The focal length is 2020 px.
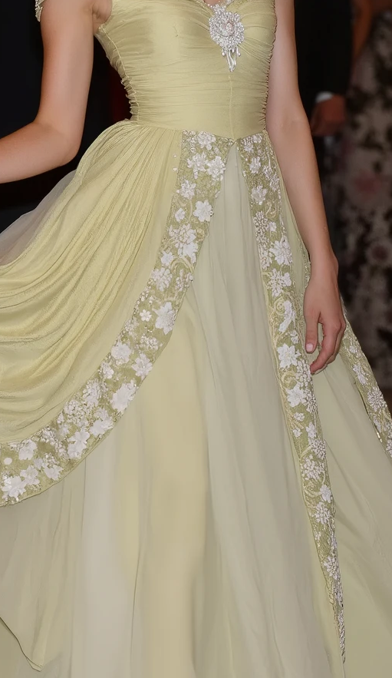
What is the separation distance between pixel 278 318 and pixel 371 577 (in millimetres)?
444

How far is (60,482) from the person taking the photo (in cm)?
296

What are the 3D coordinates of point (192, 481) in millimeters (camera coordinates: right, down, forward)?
(-4, 198, 2853)

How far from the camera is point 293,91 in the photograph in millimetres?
3187

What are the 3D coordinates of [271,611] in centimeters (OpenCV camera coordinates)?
(11, 38, 289)

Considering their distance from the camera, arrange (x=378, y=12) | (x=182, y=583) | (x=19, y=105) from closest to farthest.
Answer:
(x=182, y=583) < (x=19, y=105) < (x=378, y=12)

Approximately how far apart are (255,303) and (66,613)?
53 cm

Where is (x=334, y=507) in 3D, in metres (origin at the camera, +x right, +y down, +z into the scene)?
(0.21, 0.26, 3.16)

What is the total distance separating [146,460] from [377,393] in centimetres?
52

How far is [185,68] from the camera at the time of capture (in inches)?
119

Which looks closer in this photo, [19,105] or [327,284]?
[327,284]

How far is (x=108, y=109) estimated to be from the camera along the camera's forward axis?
5.89 meters

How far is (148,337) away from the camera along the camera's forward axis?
9.55ft

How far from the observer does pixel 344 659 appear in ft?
9.90

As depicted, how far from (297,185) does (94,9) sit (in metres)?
0.42

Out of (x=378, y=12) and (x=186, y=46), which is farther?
(x=378, y=12)

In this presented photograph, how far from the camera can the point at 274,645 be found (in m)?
2.87

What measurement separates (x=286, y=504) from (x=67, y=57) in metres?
0.73

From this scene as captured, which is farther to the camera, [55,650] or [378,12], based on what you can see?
[378,12]

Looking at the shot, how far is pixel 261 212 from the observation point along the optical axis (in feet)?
10.1

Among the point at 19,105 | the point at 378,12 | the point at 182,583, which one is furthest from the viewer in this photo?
the point at 378,12

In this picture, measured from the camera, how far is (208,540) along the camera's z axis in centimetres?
286

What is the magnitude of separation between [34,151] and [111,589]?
0.64 meters
